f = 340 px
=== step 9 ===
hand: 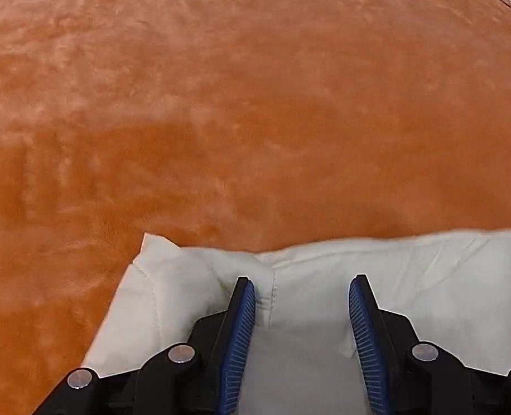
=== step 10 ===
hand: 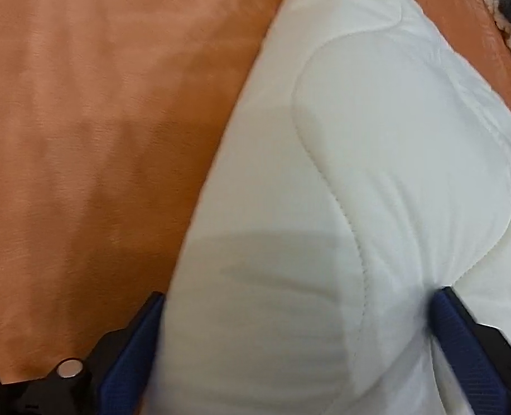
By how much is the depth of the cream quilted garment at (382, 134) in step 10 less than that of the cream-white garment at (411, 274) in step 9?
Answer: 2.1 cm.
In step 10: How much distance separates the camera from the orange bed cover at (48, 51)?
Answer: About 10.7 cm.
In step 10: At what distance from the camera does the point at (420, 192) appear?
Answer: About 11.2 cm.
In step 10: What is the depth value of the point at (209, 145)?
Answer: About 14.8 cm.
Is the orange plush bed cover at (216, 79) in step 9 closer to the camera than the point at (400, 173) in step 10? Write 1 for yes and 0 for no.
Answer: 0
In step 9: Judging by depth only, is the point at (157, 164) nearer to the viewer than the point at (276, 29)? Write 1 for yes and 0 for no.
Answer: 1
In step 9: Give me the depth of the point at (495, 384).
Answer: About 6.1 cm.
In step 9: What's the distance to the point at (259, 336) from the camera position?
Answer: About 11.6 cm.
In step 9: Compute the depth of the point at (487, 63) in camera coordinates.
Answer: About 32.6 cm.
